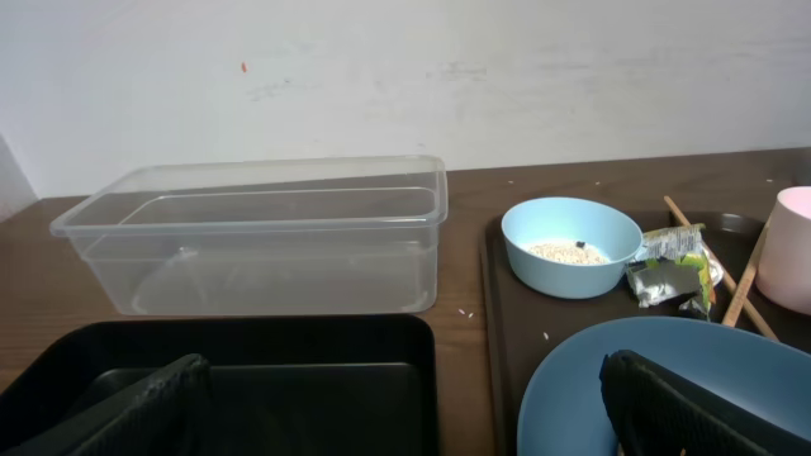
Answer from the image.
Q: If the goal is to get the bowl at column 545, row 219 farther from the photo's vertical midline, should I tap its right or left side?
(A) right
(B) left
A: B
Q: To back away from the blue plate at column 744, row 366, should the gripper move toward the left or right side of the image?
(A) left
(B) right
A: A
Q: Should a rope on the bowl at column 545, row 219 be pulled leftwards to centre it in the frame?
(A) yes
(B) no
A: A
